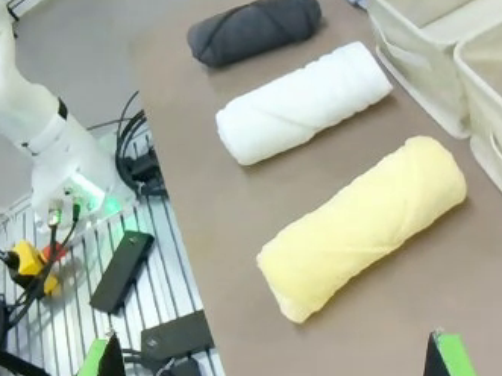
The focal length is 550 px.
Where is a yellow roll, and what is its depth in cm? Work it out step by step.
Position in the image: (399, 197)
Edge pixels: (273, 290), (451, 155)
Apparent span = sqrt((451 - 273)**2 + (290 - 155)**2) = 223 px
Physical span ~ 21.7 cm
Distance = focal length * physical span / apparent span = 550 * 21.7 / 223 = 53.5 cm
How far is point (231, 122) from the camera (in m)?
0.673
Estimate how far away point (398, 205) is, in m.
0.514
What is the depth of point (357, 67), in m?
0.646
